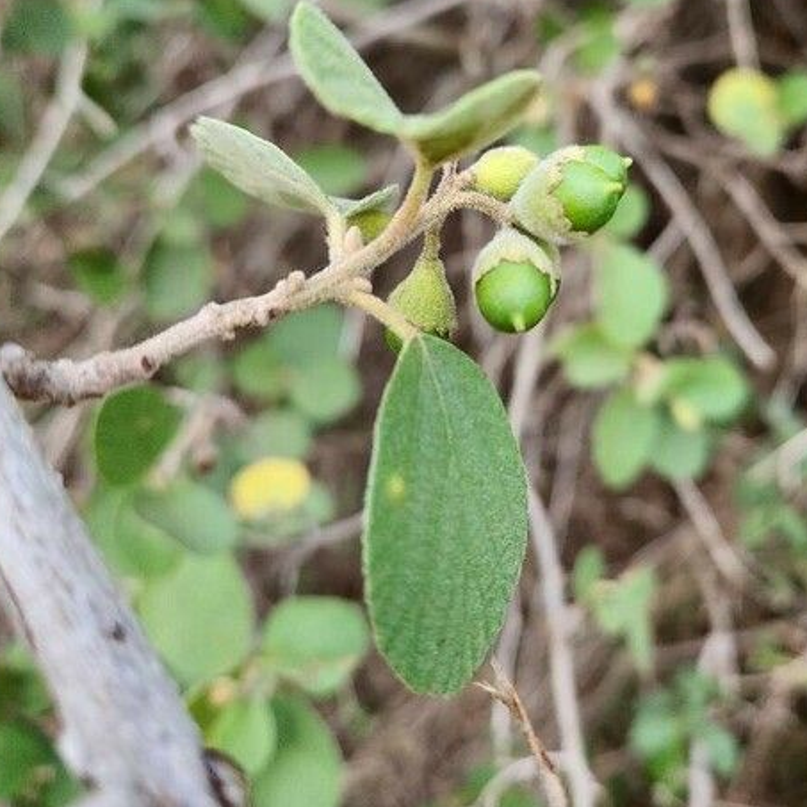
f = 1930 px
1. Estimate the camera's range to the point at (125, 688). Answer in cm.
18.1
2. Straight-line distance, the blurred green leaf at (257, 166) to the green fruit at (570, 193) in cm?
3.2
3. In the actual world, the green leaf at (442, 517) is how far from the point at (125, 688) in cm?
3.4
